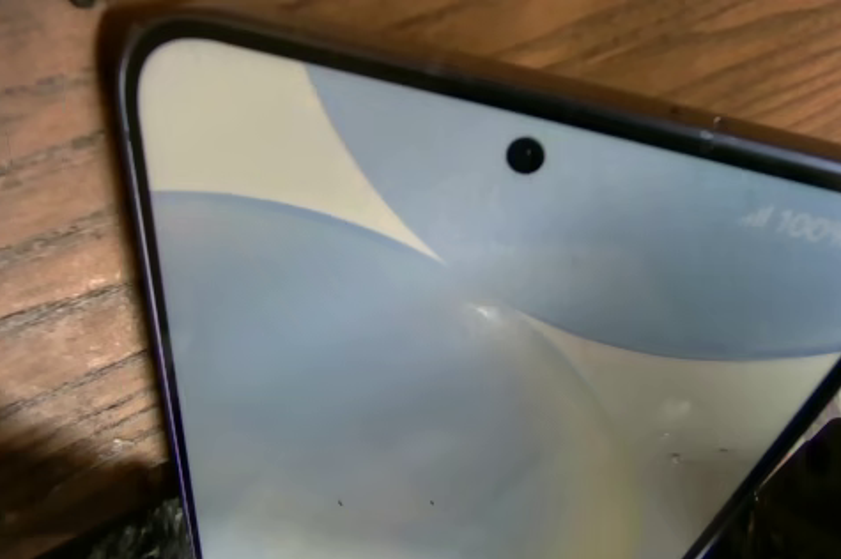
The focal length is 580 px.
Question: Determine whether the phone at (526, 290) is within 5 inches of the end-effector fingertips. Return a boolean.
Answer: true

